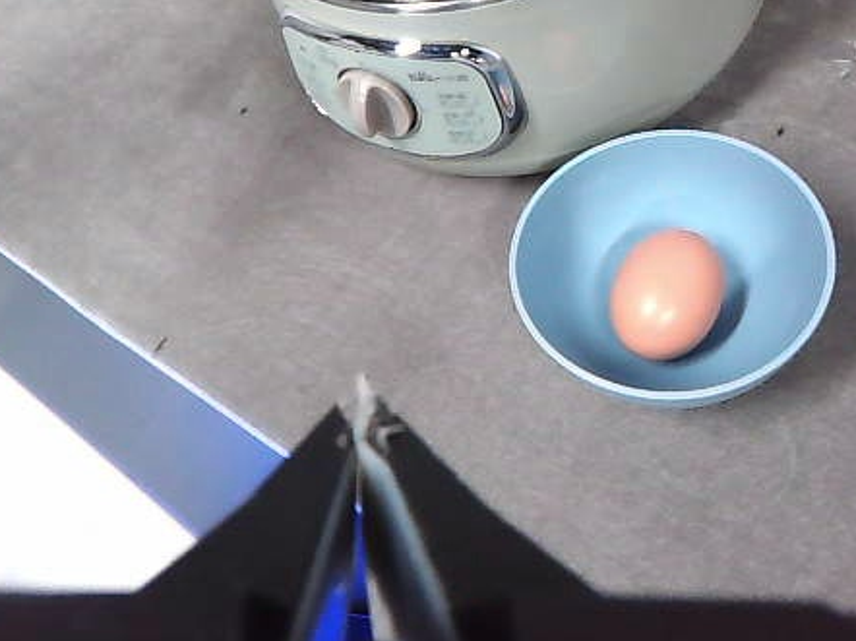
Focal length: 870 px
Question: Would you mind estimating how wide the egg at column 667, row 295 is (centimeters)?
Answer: roughly 4.2 cm

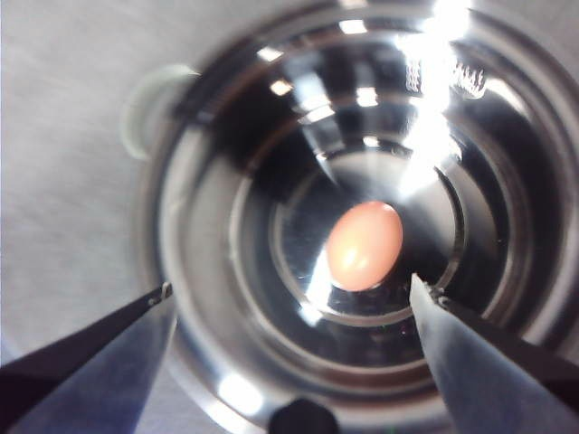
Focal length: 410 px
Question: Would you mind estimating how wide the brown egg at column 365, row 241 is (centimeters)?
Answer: roughly 4.1 cm

